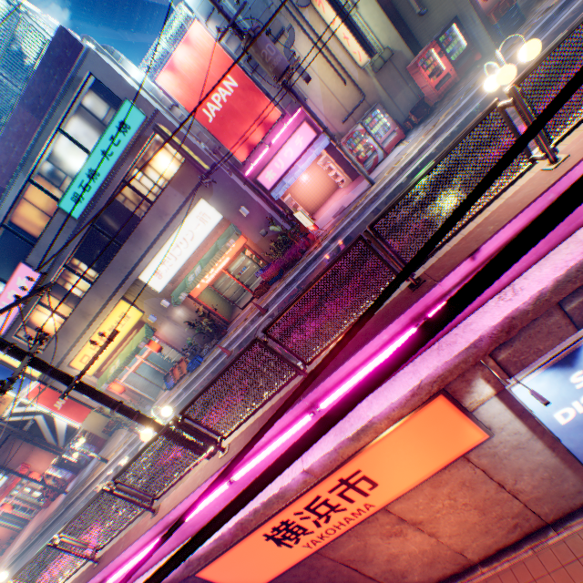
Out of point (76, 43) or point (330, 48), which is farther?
point (330, 48)

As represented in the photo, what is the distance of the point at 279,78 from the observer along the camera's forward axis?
10766 mm

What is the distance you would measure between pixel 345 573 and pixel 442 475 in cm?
383

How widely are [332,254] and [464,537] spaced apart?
9.29 metres

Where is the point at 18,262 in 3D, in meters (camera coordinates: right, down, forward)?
(-14.01, -1.47, 14.97)

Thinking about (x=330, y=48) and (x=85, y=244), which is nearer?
(x=330, y=48)

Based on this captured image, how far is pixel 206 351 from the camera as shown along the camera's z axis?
54.0ft

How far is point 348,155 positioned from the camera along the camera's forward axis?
1257cm

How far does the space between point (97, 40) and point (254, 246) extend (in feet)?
98.7

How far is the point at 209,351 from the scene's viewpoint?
16594 mm

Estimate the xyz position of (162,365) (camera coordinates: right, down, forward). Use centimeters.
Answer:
(-940, 542, 2127)

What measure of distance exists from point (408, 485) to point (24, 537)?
111 feet

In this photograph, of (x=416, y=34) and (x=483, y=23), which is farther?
(x=416, y=34)

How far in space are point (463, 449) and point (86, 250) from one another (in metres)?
17.4

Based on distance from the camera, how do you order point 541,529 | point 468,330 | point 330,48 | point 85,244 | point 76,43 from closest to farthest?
1. point 468,330
2. point 541,529
3. point 76,43
4. point 330,48
5. point 85,244

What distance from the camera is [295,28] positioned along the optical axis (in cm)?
1284

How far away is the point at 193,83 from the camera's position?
13.2m

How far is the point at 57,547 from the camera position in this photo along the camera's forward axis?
6938 millimetres

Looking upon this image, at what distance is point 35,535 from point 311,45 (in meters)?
35.2

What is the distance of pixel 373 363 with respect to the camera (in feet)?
15.5

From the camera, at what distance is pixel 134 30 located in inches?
1307

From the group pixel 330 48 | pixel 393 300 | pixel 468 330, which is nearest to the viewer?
pixel 468 330

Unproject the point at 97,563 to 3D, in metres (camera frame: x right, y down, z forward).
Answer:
(-4.79, 6.73, 7.21)
